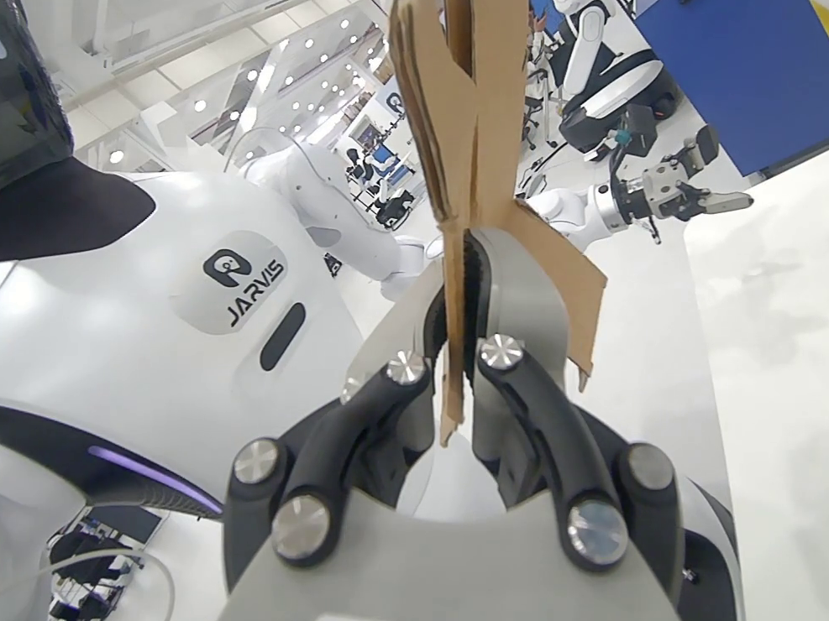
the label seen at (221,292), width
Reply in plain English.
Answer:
Edge to edge, the label seen at (221,292) spans 6.0 cm.
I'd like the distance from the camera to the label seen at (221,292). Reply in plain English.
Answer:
The label seen at (221,292) appears at a camera distance of 30.5 cm.
